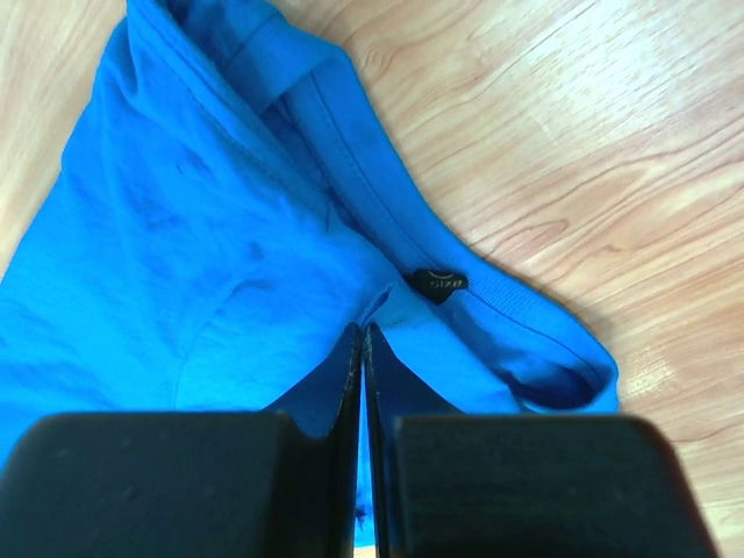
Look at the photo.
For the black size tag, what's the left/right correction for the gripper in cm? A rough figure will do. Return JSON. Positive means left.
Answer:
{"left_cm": -2}
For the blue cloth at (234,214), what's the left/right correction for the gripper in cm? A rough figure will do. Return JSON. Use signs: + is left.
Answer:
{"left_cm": 4}
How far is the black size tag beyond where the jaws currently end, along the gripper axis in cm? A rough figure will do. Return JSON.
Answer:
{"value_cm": 2}
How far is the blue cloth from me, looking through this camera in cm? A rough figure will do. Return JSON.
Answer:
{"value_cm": 14}
